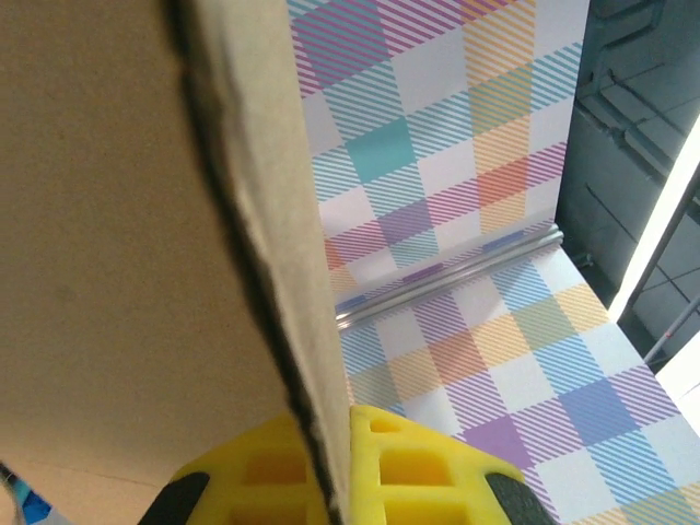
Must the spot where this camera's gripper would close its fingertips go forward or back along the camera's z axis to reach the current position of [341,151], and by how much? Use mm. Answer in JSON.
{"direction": "forward", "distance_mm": 499}

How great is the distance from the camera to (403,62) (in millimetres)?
512

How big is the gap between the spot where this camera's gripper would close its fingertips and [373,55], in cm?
49.0

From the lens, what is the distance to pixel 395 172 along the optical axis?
0.650 metres

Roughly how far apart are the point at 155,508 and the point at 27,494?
714 millimetres

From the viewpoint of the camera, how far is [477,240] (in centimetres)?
85.7

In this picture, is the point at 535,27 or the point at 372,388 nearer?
the point at 535,27

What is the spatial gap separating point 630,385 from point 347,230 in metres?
0.557

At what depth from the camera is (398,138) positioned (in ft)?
1.971

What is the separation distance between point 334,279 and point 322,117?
362 millimetres

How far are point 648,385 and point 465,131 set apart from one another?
0.537 metres

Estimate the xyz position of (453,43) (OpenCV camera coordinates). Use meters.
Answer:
(0.131, -0.263, 0.509)

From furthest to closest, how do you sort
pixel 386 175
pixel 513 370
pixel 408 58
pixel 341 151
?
pixel 513 370
pixel 386 175
pixel 341 151
pixel 408 58

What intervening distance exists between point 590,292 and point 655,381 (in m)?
0.184

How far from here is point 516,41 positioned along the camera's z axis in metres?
0.527

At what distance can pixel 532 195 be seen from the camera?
78.9 centimetres

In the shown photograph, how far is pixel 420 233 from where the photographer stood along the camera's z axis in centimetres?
78.9

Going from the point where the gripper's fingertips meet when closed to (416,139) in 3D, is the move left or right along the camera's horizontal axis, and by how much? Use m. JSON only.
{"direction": "right", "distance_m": 0.102}

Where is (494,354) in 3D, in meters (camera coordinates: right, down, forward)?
(0.290, 0.175, 0.822)

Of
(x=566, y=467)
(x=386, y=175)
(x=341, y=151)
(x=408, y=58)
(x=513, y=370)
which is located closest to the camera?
(x=408, y=58)

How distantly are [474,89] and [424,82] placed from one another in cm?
7.6

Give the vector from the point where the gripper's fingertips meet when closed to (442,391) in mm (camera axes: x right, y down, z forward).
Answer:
(188, 208, 728)

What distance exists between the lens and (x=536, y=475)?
716 millimetres

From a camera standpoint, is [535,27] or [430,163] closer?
[535,27]

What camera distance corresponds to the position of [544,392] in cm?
76.8

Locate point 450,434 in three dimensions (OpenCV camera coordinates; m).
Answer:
(0.194, 0.313, 0.782)

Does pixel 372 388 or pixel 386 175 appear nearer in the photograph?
pixel 386 175
